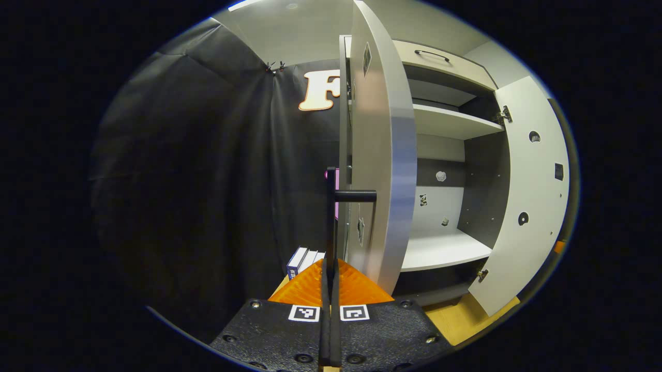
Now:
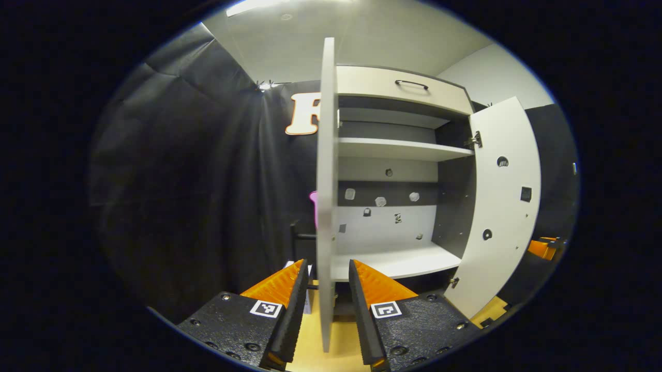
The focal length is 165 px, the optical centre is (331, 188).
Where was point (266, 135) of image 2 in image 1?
[278, 112]
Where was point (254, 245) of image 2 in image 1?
[264, 230]
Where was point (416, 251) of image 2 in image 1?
[441, 239]
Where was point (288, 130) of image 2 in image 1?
[302, 106]
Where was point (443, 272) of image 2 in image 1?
[471, 263]
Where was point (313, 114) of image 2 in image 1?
[328, 90]
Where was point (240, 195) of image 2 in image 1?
[249, 175]
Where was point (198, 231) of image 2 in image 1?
[198, 212]
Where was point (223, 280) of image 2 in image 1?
[228, 270]
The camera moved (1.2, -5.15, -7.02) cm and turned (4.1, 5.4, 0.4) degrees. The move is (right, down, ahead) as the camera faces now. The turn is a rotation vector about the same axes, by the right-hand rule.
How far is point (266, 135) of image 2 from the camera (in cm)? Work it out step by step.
Same point in image 1: (278, 112)
Lens distortion: too large to triangulate
Depth ≈ 76.1 cm
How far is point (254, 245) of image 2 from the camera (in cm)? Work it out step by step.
Same point in image 1: (264, 230)
Lens distortion: too large to triangulate
Depth ≈ 70.0 cm
